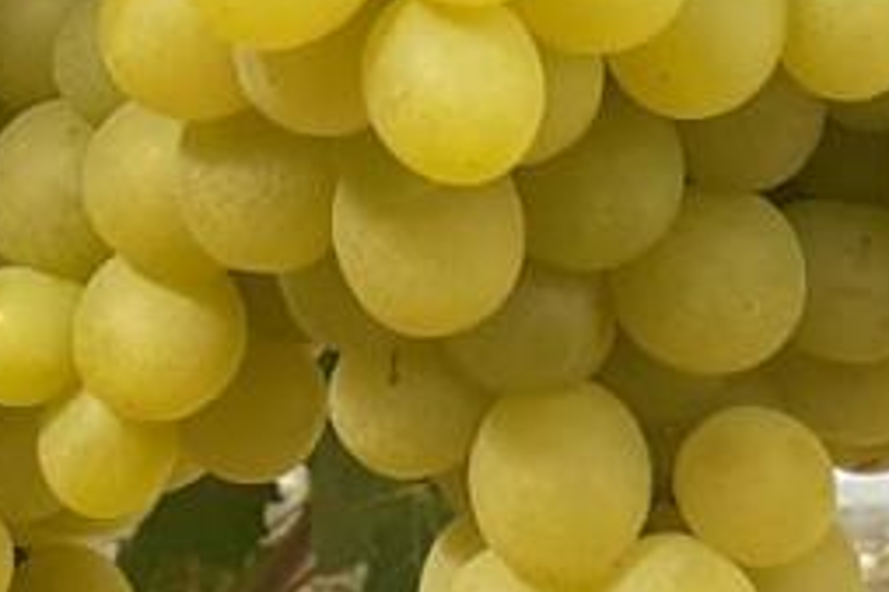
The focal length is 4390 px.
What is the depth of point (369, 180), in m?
0.463
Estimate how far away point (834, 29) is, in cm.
46.1
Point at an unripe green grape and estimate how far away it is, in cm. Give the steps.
Position in the image: (561, 485)
Edge pixels: (547, 394), (575, 586)
Apparent size = √((575 - 547)² + (586 - 394)²) = 194 px
True size ≈ 2.1 cm
Depth = focal length × true size / apparent size = 4390 × 2.1 / 194 = 47.5 cm
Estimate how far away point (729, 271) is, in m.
0.472
